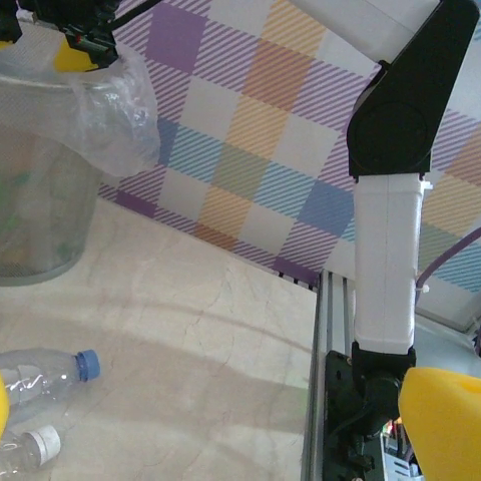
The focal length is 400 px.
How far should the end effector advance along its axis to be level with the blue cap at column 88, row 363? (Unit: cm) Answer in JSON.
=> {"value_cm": 24.9}
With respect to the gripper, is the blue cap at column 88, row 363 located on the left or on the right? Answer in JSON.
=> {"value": "left"}
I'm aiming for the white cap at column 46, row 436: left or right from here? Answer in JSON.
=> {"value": "left"}
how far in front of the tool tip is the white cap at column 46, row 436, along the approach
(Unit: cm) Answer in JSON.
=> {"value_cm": 17.3}
